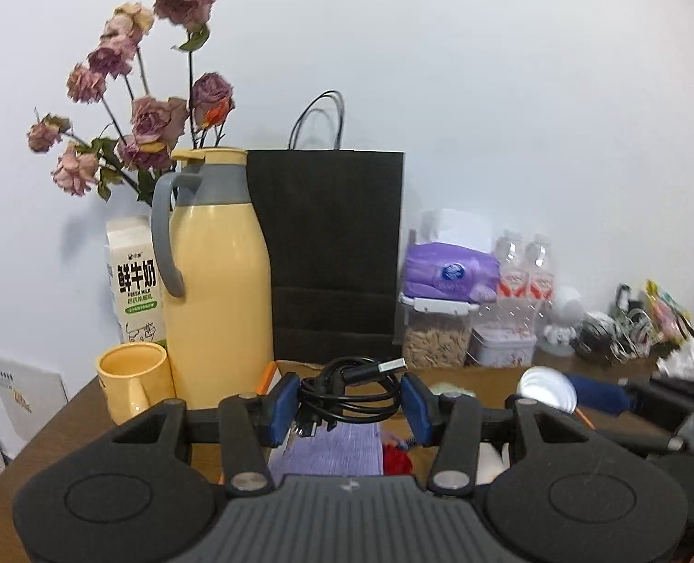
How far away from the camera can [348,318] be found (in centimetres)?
51.2

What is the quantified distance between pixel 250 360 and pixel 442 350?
28.0cm

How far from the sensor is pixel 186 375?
0.37 meters

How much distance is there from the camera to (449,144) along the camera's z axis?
561mm

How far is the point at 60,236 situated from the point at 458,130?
862mm

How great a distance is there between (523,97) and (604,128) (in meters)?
0.22

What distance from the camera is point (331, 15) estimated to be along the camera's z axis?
49.6cm

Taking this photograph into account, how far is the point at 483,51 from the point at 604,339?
2.045 feet

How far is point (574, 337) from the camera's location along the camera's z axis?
23.98 inches

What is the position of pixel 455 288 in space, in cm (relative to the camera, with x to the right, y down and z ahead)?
(15.2, 0.9, 47.1)

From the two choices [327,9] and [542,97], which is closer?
[327,9]

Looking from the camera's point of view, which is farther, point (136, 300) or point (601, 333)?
point (601, 333)

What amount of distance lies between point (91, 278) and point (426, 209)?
0.70m

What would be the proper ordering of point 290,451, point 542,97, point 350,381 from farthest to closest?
point 542,97
point 290,451
point 350,381

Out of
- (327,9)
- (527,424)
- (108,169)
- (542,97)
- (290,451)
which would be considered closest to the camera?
(527,424)

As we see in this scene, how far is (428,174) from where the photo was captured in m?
0.57

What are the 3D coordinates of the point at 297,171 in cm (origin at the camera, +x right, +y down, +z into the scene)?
(-7.0, -15.6, 47.2)

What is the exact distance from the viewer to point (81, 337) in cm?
63.4

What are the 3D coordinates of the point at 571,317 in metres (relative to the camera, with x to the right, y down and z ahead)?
(0.440, 0.066, 0.574)

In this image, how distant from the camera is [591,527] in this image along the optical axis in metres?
0.04

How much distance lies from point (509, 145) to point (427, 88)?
18.4cm

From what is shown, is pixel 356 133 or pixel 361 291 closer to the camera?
pixel 361 291

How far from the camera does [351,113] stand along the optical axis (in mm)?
548
